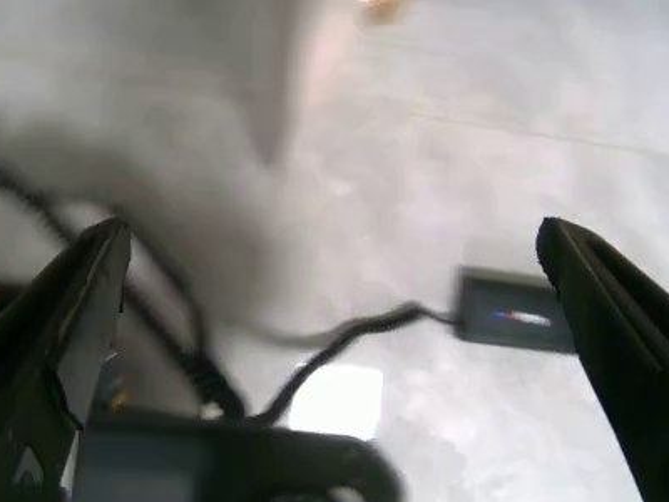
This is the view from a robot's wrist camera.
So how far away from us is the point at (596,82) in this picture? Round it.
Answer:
Approximately 35 inches.
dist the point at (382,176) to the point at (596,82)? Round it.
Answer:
Approximately 15 inches.
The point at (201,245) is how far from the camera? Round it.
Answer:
Approximately 32 inches.
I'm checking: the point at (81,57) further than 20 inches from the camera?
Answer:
Yes.
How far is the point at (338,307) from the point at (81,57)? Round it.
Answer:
Approximately 21 inches.
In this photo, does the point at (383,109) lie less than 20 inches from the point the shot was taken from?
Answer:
No.
